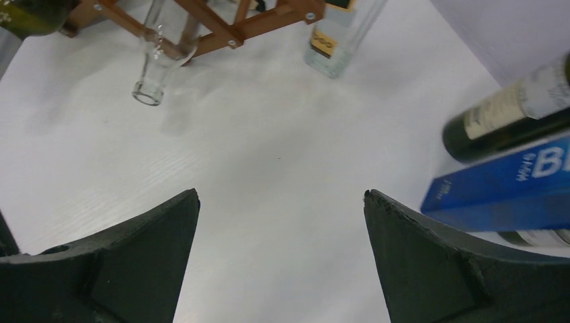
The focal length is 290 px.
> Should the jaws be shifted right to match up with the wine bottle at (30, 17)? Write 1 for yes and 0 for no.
0
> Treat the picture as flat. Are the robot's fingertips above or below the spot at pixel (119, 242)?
The robot's fingertips appear above the spot at pixel (119, 242) in the picture.
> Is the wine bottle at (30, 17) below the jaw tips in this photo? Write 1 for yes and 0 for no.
0.
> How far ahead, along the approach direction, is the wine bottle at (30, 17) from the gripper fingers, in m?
Projected onto the approach axis, the distance from the fingertips to the wine bottle at (30, 17) comes to 0.233 m.
